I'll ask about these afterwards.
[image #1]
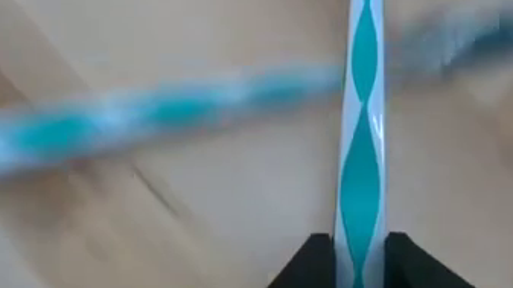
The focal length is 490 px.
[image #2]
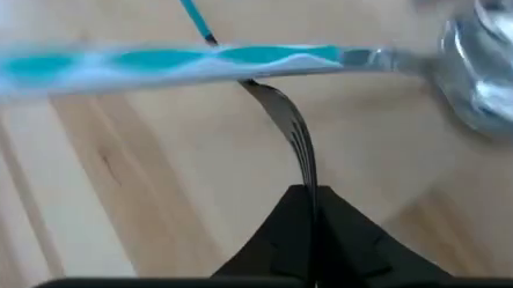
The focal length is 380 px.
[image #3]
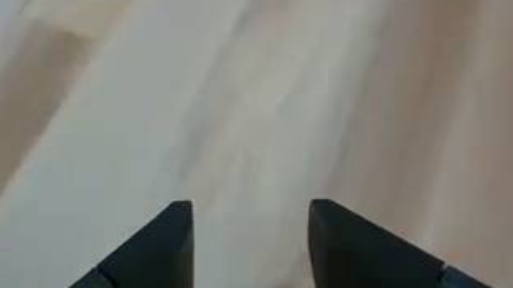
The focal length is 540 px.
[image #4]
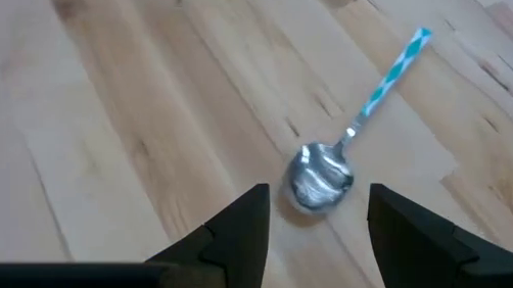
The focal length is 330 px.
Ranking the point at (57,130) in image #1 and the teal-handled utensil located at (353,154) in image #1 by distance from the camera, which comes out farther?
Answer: the point at (57,130) in image #1
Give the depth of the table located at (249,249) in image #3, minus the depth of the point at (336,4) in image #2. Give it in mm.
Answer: 32 millimetres
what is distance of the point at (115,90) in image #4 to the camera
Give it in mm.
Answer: ~216 millimetres
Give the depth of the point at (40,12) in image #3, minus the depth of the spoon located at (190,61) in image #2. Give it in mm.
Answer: 81 millimetres
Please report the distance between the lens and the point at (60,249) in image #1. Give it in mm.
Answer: ~143 millimetres
